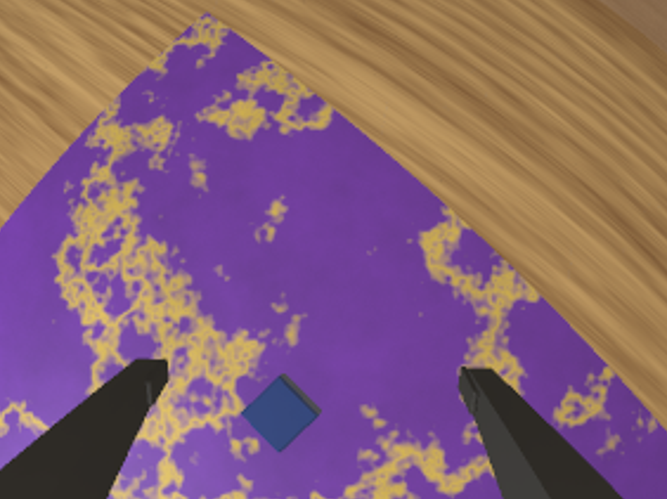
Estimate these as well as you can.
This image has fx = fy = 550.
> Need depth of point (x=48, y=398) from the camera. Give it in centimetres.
33.4 centimetres
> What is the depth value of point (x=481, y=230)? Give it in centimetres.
34.8 centimetres
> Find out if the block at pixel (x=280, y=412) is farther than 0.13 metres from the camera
Yes
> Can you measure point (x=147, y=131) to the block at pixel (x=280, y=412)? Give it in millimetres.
213 millimetres
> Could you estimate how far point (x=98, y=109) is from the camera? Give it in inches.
14.7 inches
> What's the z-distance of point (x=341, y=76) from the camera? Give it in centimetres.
37.1 centimetres
